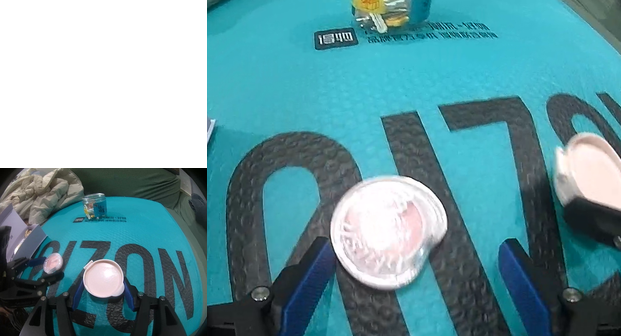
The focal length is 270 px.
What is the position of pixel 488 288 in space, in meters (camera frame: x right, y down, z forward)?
(0.036, 0.058, 0.116)

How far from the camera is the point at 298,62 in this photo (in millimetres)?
189

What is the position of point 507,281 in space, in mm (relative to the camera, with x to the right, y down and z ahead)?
(40, 48, 100)

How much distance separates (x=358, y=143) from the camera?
0.153 metres

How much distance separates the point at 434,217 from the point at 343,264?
4.8cm

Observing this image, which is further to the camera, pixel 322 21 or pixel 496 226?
pixel 322 21

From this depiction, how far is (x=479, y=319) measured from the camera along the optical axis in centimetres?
10.7

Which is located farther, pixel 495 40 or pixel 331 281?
pixel 495 40

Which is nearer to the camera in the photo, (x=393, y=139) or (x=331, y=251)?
(x=331, y=251)

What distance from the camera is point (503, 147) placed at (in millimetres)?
164

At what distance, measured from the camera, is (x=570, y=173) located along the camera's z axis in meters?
0.126

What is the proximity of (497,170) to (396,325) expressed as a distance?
10.3 centimetres

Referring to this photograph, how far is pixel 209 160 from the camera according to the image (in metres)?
0.133

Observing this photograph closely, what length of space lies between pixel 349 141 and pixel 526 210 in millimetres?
111

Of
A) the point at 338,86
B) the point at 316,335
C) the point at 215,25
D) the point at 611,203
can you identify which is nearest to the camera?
the point at 316,335

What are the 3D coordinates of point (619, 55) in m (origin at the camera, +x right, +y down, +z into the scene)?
(0.310, -0.171, 0.284)

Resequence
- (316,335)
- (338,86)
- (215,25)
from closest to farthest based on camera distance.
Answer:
(316,335) → (338,86) → (215,25)

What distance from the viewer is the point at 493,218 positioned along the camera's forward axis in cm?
13.7

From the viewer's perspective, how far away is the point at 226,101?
0.161 metres

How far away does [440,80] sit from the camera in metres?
0.191

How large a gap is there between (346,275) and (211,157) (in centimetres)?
11.6

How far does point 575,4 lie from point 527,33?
0.415 m

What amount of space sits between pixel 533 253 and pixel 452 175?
6.3cm
